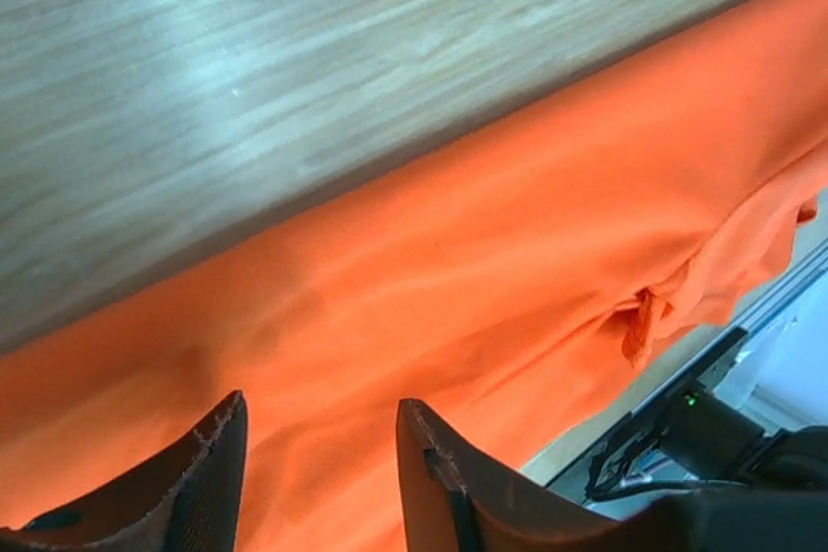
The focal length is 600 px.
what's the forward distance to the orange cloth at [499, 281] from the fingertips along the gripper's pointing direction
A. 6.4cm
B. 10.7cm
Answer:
A.
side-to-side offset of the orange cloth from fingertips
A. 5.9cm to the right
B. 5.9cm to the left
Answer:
A.
